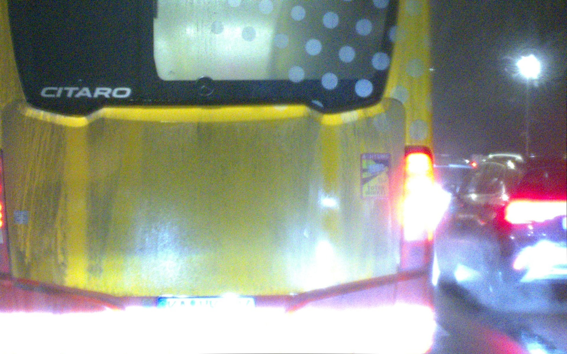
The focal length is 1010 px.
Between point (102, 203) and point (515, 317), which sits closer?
point (102, 203)

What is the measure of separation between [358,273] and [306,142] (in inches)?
29.5

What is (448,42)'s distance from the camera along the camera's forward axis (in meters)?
5.33

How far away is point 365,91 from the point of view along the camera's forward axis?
5.45m

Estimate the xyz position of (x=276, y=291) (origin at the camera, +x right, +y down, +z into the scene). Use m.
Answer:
(-0.03, 0.63, 5.40)

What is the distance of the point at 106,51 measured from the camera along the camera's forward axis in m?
5.37

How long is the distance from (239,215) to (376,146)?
816 mm

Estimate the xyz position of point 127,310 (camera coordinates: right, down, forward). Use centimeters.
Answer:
(-83, 73, 543)

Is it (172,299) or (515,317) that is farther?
(515,317)

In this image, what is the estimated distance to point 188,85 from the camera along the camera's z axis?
536cm

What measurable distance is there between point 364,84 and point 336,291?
1.11 m

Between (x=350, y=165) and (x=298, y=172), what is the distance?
28 centimetres

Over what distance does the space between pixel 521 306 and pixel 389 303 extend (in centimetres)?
502

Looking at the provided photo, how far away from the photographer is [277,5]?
5354mm

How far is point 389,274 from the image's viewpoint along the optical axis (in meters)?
5.43

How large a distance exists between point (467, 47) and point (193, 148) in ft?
5.03

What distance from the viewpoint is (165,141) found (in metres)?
5.38

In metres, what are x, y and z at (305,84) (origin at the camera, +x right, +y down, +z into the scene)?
(0.13, -0.47, 5.40)

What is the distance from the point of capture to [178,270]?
537 cm

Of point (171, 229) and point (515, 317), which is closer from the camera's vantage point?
point (171, 229)

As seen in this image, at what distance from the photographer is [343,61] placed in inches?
212
